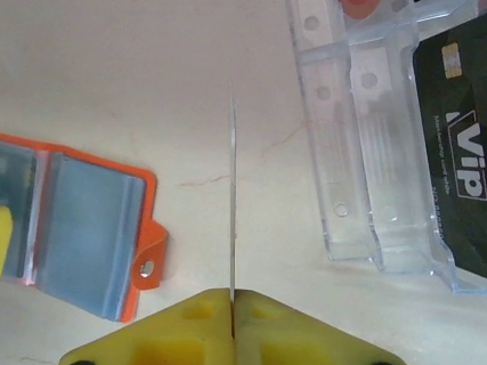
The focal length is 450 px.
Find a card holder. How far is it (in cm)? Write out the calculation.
Position in the image: (88, 243)
Endpoints: (37, 287), (78, 150)
Size in pixels = sqrt((78 - 37)^2 + (287 - 150)^2) = 143 px
Actual size: about 9.8 cm
Distance from the camera = focal length * actual size / size in pixels = 450 * 9.8 / 143 = 30.8 cm
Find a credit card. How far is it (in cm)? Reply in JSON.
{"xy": [476, 139], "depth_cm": 14.6}
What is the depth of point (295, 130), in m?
0.243
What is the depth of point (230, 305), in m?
0.082
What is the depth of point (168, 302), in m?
0.281
